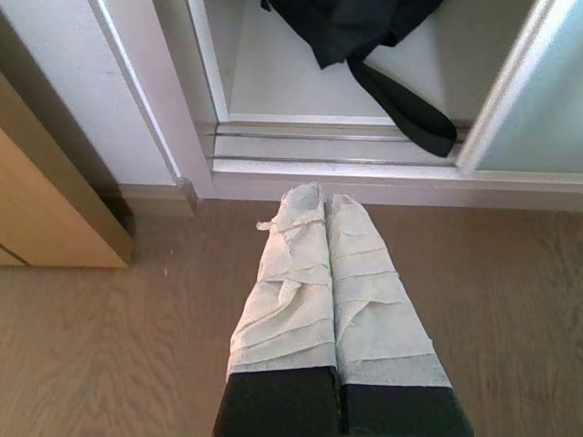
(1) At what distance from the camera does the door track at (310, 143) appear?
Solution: I'd estimate 74.0 cm.
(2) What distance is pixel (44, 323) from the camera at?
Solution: 70.3 cm, roughly.
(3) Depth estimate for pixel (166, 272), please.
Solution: Roughly 73.9 cm from the viewpoint.
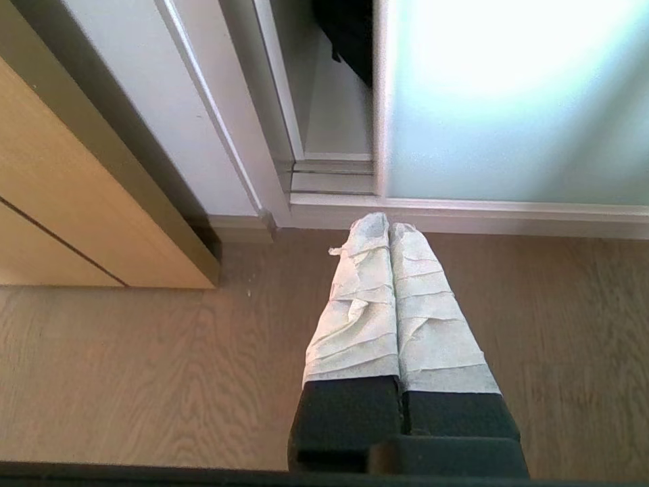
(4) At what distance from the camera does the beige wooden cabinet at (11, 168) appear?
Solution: I'd estimate 47.0 cm.
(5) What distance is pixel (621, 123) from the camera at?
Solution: 53.6 cm, roughly.
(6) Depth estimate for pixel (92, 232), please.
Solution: Roughly 59.7 cm from the viewpoint.
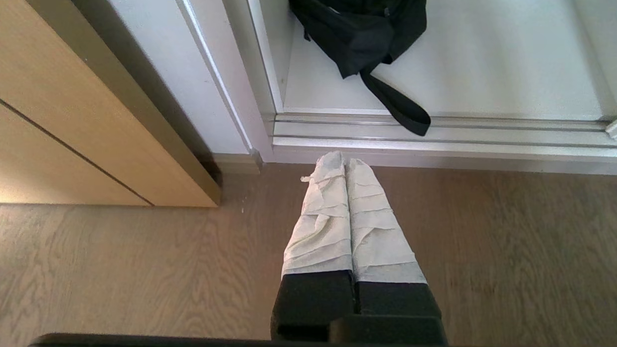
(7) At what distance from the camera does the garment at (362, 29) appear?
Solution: I'd estimate 71.5 cm.
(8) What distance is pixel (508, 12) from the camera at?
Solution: 84.6 cm, roughly.
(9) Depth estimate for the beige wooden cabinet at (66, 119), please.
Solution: Roughly 45.8 cm from the viewpoint.
